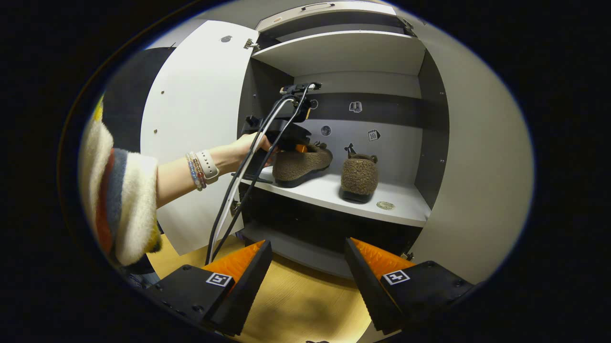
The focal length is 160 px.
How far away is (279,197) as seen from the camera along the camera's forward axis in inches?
23.82

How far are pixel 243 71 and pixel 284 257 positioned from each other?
0.711m

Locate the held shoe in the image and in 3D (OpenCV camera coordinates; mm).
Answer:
(300, 165), at (-13, -26, 330)

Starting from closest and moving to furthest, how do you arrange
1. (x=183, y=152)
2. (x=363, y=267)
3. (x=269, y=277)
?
(x=363, y=267) → (x=183, y=152) → (x=269, y=277)

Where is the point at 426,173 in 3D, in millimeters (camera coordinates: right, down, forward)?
(304, -7, 301)

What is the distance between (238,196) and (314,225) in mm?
272

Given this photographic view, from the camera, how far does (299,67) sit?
44.2 centimetres

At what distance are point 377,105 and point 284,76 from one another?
1.251ft

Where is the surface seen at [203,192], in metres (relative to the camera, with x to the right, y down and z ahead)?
(-0.258, 0.048, 0.315)

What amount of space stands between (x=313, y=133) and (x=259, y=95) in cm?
24.8

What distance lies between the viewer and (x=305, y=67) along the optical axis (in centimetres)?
43.6

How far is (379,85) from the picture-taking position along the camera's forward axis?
386 millimetres

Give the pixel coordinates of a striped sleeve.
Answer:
[119, 200]

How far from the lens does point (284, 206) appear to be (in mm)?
625

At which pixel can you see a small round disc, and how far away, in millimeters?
(385, 205), 262 millimeters

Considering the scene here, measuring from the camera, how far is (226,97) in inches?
12.24

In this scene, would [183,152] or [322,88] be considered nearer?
[183,152]

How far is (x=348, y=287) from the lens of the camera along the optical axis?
32.6 cm

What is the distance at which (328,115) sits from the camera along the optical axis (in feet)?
1.641

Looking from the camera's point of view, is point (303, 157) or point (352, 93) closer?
point (303, 157)
